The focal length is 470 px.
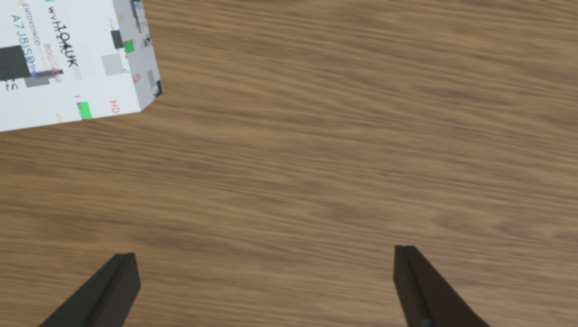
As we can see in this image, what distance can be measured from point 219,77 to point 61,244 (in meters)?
0.179

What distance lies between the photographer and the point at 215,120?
1.066 feet

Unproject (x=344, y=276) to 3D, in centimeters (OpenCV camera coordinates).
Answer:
(4.3, 8.8, 36.9)

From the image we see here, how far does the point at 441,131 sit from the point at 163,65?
19.4 centimetres

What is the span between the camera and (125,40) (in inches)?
10.24

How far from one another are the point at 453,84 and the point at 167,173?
207 mm

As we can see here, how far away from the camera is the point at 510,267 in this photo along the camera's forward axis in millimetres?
366

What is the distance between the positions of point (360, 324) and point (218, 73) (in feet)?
0.750

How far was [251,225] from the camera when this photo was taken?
13.91 inches

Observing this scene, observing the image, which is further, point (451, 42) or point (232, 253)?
point (232, 253)

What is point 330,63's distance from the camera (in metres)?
0.312

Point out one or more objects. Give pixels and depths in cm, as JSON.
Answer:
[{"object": "box", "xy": [73, 60], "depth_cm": 25.8}]

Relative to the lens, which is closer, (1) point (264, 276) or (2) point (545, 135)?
(2) point (545, 135)

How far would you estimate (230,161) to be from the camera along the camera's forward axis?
13.21 inches

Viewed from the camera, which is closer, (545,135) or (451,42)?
(451,42)

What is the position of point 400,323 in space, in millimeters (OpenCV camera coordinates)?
(90, 130, 384)

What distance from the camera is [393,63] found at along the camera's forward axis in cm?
31.1

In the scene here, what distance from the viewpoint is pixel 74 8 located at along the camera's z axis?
24.9 cm
